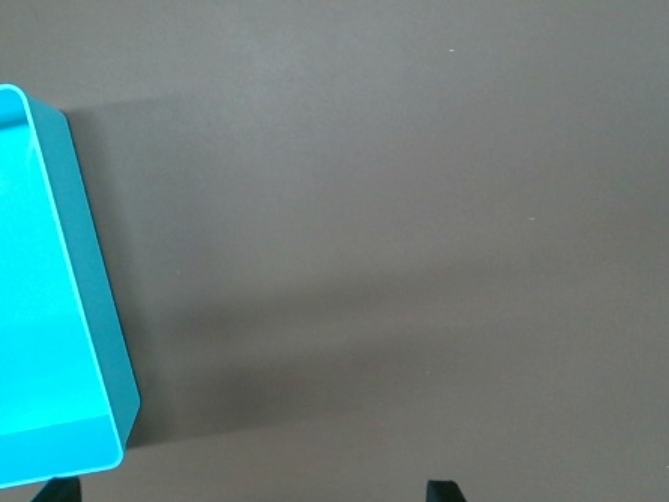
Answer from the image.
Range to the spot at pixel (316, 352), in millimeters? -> Close to 572 mm.
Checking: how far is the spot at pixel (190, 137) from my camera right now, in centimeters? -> The camera is 52.8 cm from the spot at pixel (190, 137).
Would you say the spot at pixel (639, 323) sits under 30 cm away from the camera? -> no
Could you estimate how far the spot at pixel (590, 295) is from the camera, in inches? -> About 23.0 in from the camera.
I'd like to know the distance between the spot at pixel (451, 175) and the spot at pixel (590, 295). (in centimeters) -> About 18.4 cm apart.
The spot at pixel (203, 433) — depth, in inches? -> The depth is 22.7 in.
